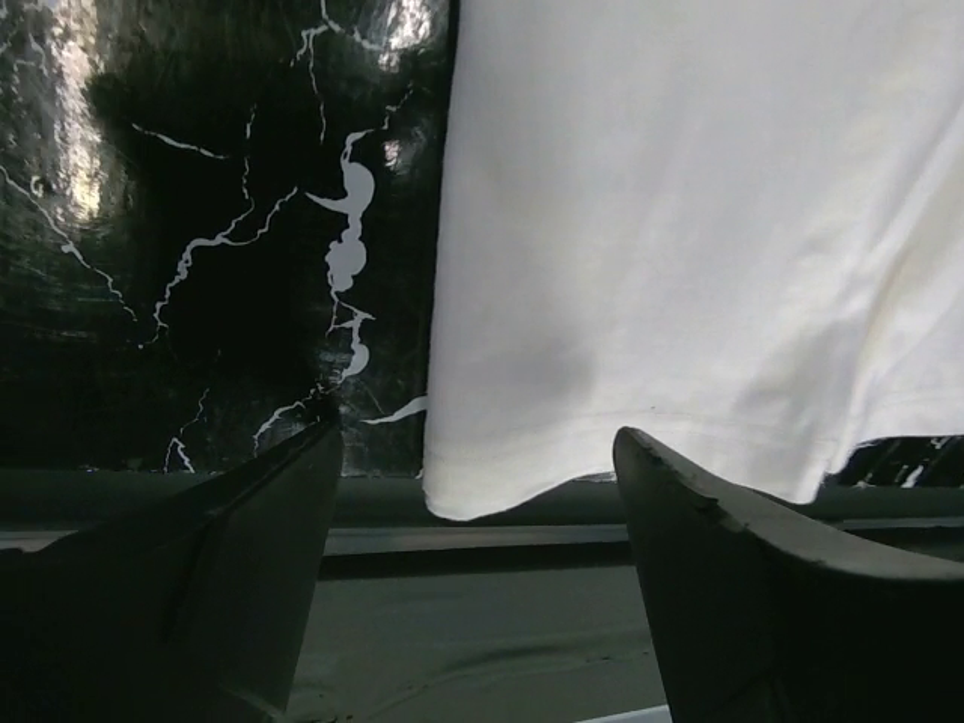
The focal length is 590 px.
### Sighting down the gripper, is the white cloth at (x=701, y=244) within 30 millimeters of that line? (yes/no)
no

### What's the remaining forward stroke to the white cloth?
approx. 41 millimeters

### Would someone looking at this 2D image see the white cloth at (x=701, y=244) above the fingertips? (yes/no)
yes

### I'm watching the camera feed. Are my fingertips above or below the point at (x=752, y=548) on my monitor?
above

